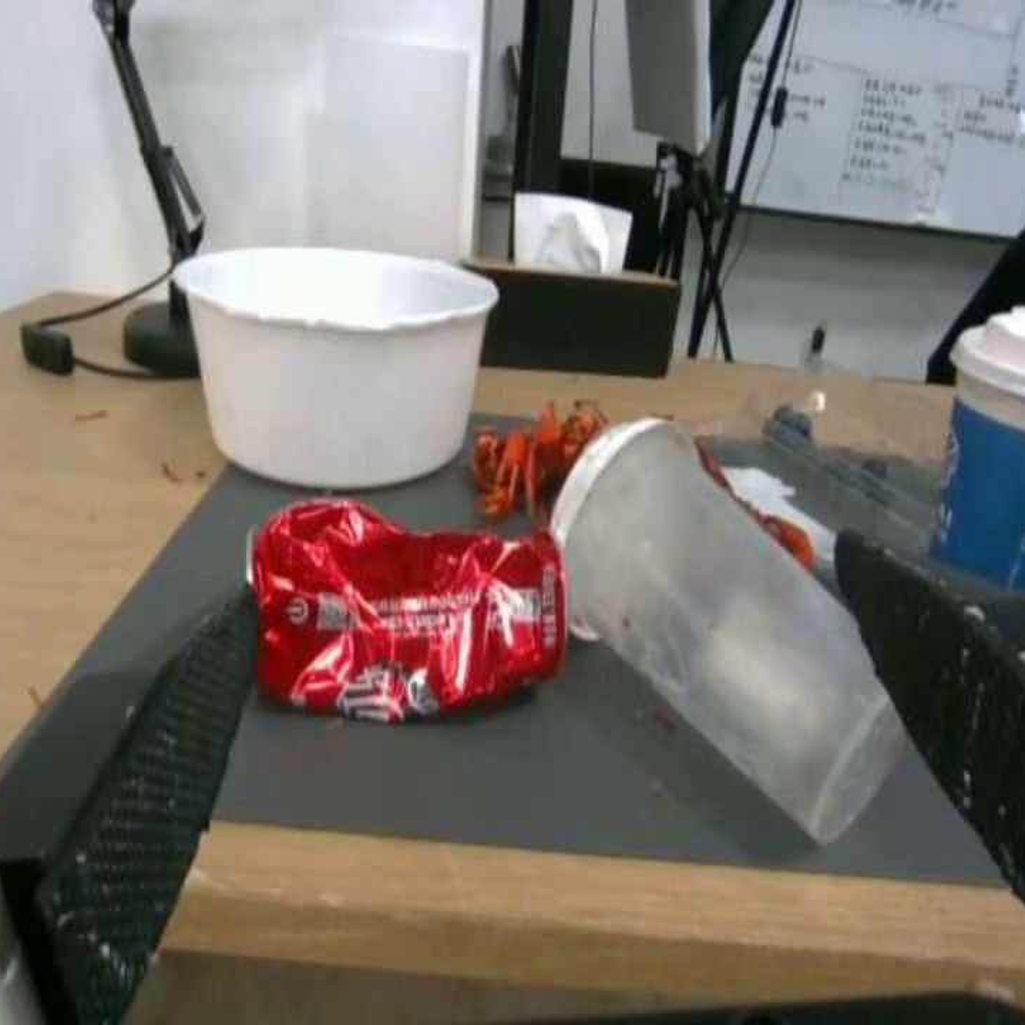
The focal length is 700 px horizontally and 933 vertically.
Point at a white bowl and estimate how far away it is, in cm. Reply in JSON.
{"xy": [340, 353], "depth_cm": 40.7}
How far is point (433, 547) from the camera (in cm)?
29.5
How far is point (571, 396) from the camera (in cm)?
67.8
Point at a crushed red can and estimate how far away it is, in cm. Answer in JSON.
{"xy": [393, 624], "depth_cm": 29.2}
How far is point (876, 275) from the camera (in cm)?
268.1
